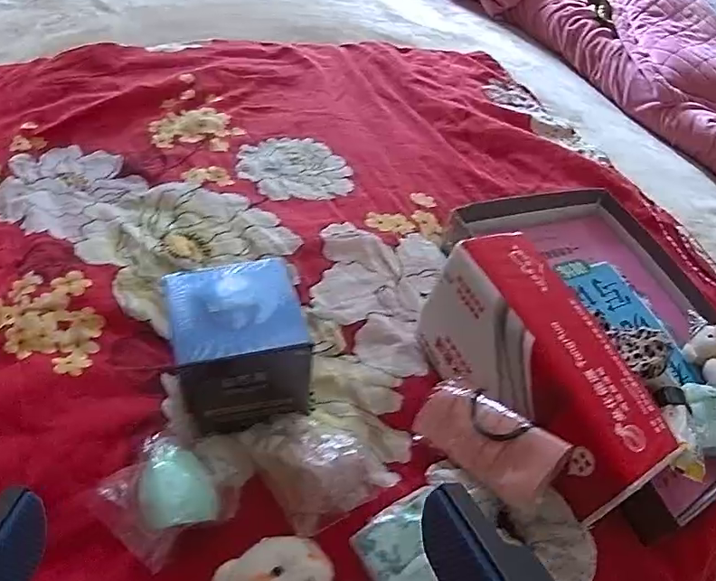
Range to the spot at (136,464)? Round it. Around 0.27 m.
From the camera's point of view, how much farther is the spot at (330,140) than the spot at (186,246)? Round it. Around 0.15 m.
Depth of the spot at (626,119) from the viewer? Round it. Around 0.85 m.
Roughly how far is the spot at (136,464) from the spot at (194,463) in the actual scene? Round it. Around 0.03 m.
